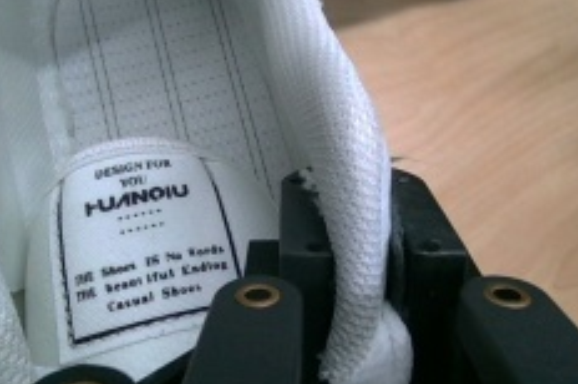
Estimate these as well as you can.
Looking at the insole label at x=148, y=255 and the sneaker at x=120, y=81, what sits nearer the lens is the insole label.
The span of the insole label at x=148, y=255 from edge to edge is 1.4 inches.
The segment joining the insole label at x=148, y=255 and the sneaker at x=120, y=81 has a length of 2.5 inches.
